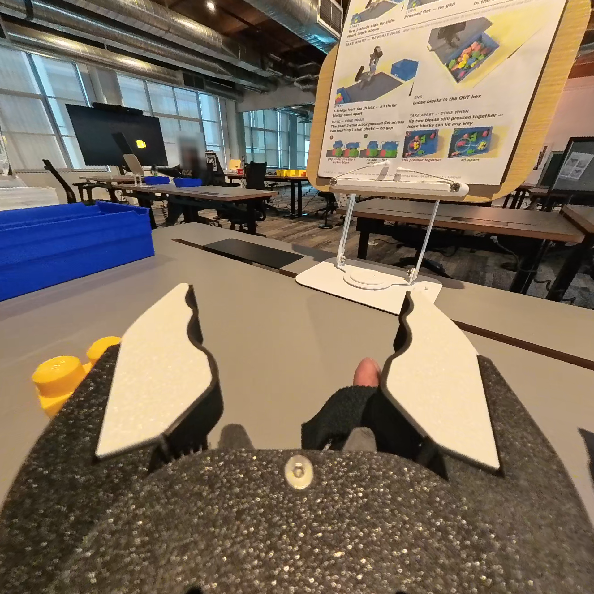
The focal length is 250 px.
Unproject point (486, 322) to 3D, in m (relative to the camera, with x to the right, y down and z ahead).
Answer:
(0.258, 0.035, 0.338)

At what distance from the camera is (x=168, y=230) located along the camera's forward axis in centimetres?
77.5

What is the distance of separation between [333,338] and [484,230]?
1.37 metres

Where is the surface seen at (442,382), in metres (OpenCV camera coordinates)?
(0.041, 0.024, 0.071)

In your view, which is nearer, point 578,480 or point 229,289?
point 578,480

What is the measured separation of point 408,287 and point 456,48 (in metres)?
0.33

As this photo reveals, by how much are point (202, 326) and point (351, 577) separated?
31.6 cm

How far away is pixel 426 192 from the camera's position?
375mm

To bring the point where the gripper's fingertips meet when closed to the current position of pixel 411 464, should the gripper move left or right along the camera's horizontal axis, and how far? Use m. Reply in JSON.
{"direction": "right", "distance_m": 0.024}

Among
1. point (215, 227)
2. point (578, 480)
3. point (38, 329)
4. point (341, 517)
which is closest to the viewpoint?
point (341, 517)

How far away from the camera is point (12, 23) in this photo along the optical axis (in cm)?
380.8

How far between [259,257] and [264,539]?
53.9cm

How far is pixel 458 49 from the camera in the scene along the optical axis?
332 mm

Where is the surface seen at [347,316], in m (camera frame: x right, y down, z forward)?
(0.071, 0.027, 0.350)

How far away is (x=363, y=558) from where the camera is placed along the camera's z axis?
0.04 m

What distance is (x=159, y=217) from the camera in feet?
15.83

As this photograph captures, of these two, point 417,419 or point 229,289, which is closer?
point 417,419

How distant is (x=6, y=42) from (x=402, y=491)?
7.28 m

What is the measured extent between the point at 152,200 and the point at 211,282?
3.54 meters

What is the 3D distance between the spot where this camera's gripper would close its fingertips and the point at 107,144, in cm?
659.8

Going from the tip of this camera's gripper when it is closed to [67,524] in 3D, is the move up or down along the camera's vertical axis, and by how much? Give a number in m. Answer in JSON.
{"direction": "down", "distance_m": 0.051}

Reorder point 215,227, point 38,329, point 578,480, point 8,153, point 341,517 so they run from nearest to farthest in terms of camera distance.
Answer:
point 341,517
point 578,480
point 38,329
point 215,227
point 8,153

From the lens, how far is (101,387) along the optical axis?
0.223ft

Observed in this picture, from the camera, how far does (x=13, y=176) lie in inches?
61.36

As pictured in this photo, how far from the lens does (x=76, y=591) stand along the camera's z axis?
3.6 cm

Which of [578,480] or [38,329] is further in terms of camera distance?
[38,329]

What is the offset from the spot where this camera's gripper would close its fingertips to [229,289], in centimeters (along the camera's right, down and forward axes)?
(-11.4, -0.3, 28.0)
